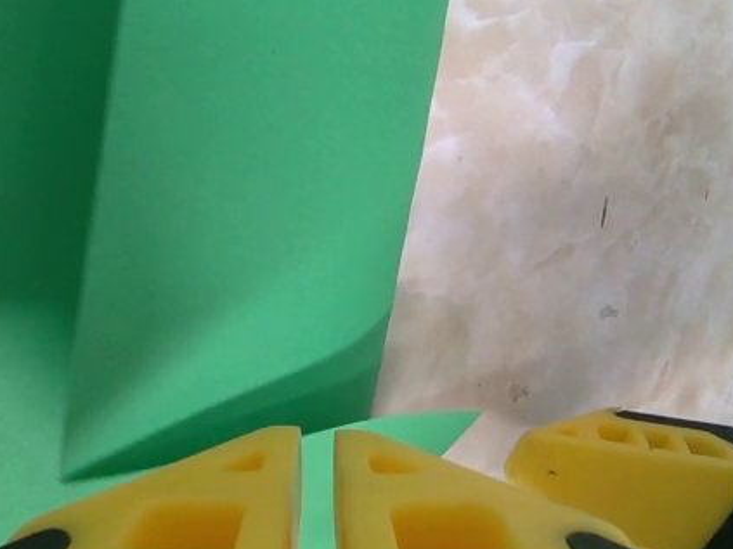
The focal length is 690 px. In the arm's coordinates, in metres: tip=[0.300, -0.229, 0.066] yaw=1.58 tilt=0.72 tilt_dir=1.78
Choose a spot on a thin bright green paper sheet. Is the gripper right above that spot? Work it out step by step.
Thin bright green paper sheet: at (215, 11)
Where the gripper would land: (152, 328)
Error right in the image ≈ 0.017 m
Error up in the image ≈ 0.057 m
Image right, in the arm's axes = (cos(yaw), sin(yaw)) = (cos(1.58), sin(1.58)) = (-0.009, 1.000)
Image up, in the arm's axes = (-sin(yaw), cos(yaw)) = (-1.000, -0.009)
Move = error right · image right + error up · image up = 0.017 · (-0.009, 1.000) + 0.057 · (-1.000, -0.009) = (-0.057, 0.016) m
New position = tip + move = (0.300, -0.229) + (-0.057, 0.016) = (0.243, -0.213) m
Length of the move = √((-0.057)² + 0.016²) = 0.059 m
Lined up (within 0.02 m)? 0.059 ≥ 0.02, so no
